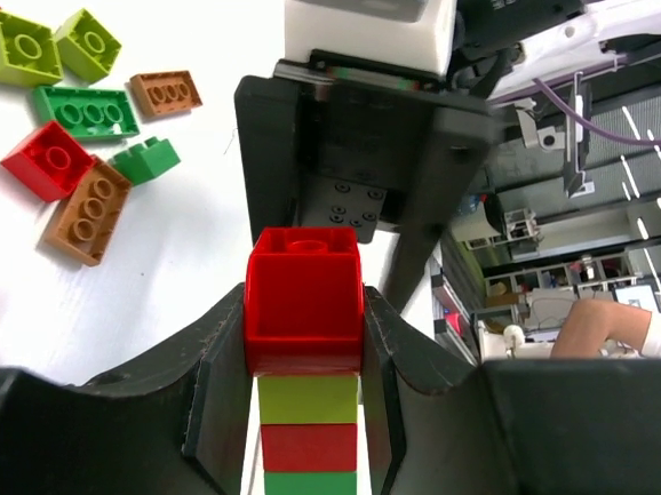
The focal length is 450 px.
What distance is the spot at pixel 442,142 from the camera at?
A. 0.304 meters
B. 0.152 meters
C. 0.076 meters
B
How far is the spot at pixel 527,253 from the spot at pixel 124,368?
A. 2.810 meters
B. 4.046 meters
C. 5.824 meters
D. 8.385 meters
C
Give me the depth of the spot at pixel 527,253.
A. 3.798 meters
B. 5.385 meters
B
Is it the spot at pixel 34,153 or the spot at pixel 336,312 that's farther from the camera?
A. the spot at pixel 336,312
B. the spot at pixel 34,153
B
Which is closer to where the photo was taken from, the spot at pixel 501,206 or the spot at pixel 124,368?
A. the spot at pixel 124,368
B. the spot at pixel 501,206
A
If I'm looking through this camera, how far away is the spot at pixel 341,94?
A. 0.159 meters
B. 0.092 meters
A
Could you work out the distance between the spot at pixel 341,94 and the spot at pixel 34,153?
A. 0.183 meters
B. 0.086 meters
A
